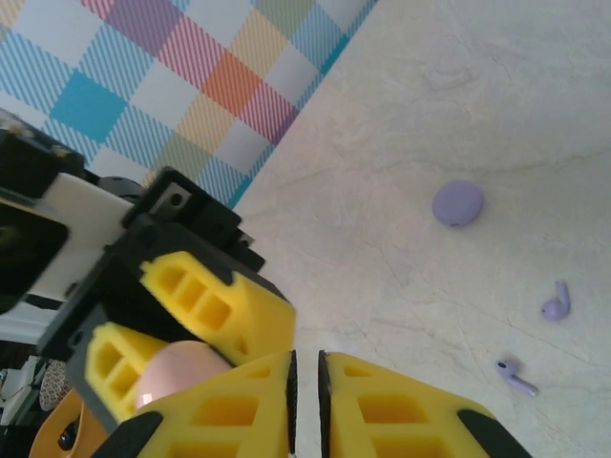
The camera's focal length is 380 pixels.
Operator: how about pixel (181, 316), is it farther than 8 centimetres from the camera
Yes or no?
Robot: Yes
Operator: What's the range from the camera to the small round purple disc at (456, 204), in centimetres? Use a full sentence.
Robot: The depth of the small round purple disc at (456, 204) is 37.3 centimetres.
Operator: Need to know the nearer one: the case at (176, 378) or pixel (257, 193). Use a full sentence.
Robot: Of the case at (176, 378) and pixel (257, 193), the lower depth value goes to the case at (176, 378).
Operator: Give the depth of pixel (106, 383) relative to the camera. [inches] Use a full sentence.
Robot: Measured from the camera, pixel (106, 383) is 5.1 inches away.
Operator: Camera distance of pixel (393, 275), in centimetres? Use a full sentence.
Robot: Looking through the camera, pixel (393, 275) is about 41.4 centimetres away.
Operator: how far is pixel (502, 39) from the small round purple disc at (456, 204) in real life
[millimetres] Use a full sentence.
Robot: The vector from the small round purple disc at (456, 204) to pixel (502, 39) has a length of 228 millimetres.
